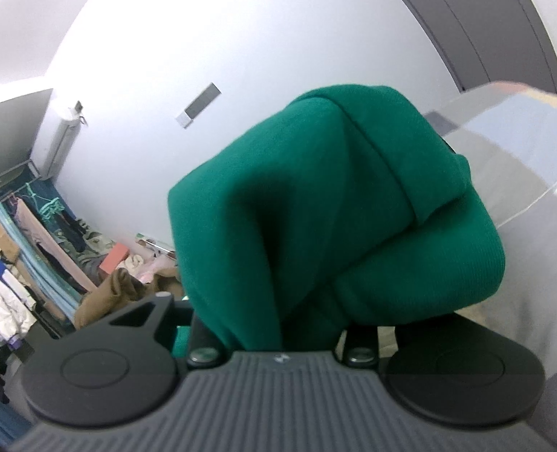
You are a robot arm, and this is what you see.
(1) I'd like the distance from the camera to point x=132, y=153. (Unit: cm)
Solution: About 160.7 centimetres.
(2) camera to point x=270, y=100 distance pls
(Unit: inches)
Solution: About 54.6 inches.
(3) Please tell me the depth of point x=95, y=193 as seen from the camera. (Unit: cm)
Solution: About 179.0 centimetres.
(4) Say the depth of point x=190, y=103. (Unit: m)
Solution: About 1.422 metres.
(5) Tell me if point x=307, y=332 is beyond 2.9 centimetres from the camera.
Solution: Yep.
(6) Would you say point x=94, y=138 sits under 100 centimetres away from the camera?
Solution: Nope.
